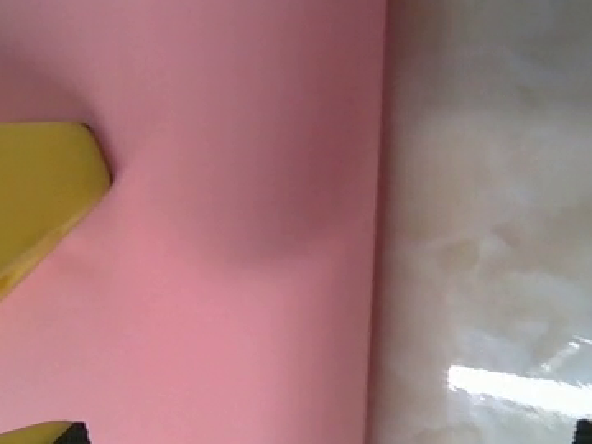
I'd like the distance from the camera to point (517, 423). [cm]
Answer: 12.7 cm from the camera.
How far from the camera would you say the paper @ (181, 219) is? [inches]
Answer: Close to 5.1 in.
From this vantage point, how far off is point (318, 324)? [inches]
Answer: It's roughly 5.2 in from the lens.
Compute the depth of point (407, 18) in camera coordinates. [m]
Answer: Estimated at 0.119 m.
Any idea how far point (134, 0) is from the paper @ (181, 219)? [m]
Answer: The distance is about 0.043 m.
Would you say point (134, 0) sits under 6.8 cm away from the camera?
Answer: nope
